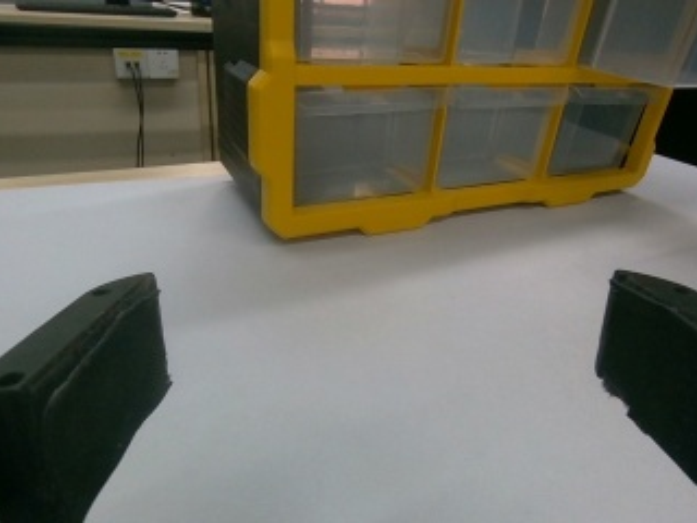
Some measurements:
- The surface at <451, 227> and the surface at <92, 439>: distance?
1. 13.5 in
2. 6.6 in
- 1.
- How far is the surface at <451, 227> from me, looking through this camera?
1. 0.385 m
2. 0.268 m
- 1.
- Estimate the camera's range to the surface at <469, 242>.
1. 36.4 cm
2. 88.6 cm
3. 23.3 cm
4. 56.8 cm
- 1.
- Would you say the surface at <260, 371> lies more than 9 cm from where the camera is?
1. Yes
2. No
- 1.
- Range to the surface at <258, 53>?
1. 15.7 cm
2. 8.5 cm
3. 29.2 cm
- 3.
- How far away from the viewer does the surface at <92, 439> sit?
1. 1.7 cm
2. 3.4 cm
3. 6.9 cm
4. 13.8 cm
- 3.
